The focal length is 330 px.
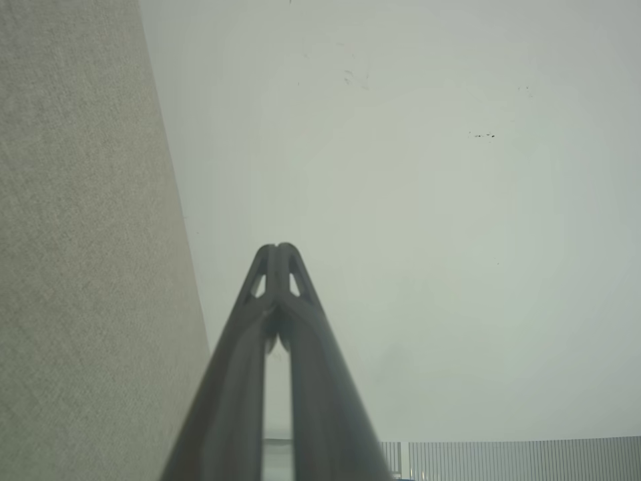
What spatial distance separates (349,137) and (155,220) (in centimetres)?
38.0

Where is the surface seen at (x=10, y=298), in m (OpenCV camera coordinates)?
(-0.152, 0.029, 0.142)

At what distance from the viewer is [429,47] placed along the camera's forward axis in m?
0.501

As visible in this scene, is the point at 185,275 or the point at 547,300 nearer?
the point at 185,275

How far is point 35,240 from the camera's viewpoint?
0.155m

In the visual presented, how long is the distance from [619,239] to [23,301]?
3.059 feet

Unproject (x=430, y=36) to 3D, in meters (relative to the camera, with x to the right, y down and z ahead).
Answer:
(0.165, -0.308, 0.492)

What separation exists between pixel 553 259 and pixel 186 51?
806 mm

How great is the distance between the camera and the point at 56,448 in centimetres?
17.6

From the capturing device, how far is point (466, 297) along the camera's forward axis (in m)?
0.759

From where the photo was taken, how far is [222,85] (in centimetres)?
50.2

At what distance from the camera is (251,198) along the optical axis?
0.622 meters

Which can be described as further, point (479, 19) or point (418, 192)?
point (418, 192)

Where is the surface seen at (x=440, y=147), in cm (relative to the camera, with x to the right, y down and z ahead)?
(21.0, -16.5, 59.2)

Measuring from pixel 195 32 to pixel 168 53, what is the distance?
0.055 m

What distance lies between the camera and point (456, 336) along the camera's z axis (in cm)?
81.8

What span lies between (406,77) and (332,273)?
0.414 m

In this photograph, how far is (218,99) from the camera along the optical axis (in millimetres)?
514

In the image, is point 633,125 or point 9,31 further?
point 633,125

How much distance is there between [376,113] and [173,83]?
0.337m

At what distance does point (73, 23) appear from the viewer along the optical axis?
7.00 inches

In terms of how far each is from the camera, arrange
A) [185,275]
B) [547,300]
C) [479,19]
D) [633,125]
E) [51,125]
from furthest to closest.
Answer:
1. [547,300]
2. [633,125]
3. [479,19]
4. [185,275]
5. [51,125]

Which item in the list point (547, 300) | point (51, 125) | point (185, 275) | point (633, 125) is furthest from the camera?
point (547, 300)
